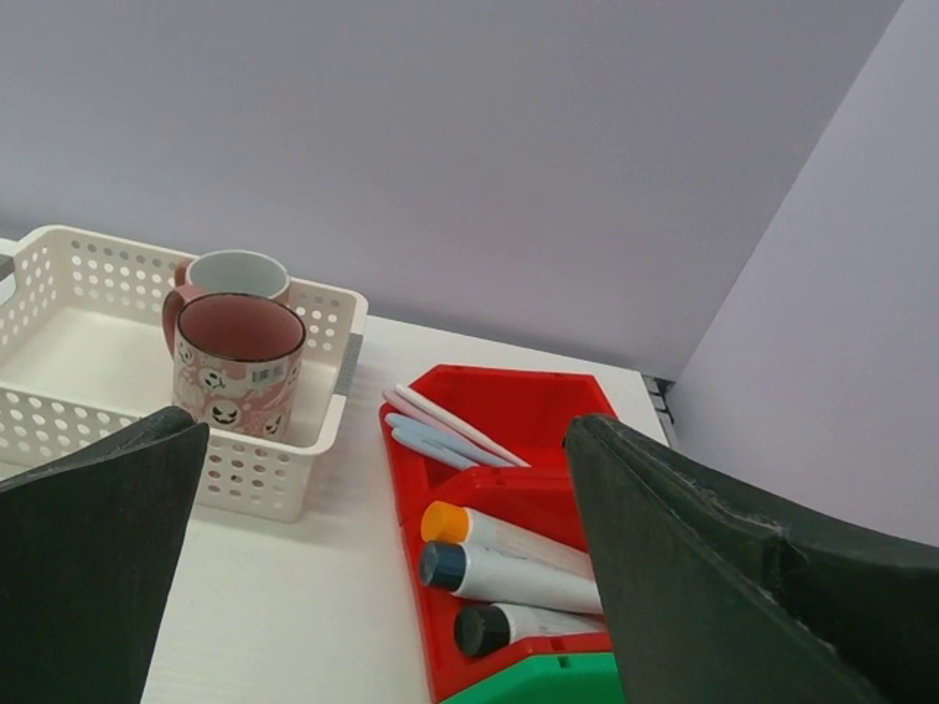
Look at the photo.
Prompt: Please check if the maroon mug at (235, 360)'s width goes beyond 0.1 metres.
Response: No

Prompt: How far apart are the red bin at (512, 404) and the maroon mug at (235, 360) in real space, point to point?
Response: ~0.246 metres

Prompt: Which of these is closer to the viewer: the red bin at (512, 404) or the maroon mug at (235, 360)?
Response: The maroon mug

